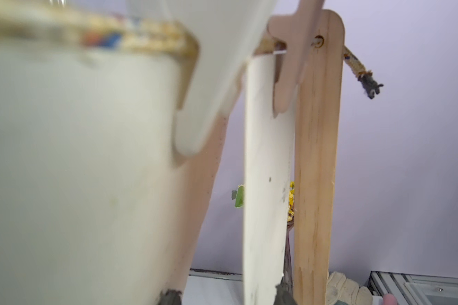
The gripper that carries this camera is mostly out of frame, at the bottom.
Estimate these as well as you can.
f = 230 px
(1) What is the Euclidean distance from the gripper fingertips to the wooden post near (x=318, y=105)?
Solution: I'd put it at 11.9 cm.
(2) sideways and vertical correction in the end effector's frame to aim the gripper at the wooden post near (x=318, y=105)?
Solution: Move the gripper 5.6 cm to the right and 5.5 cm up.
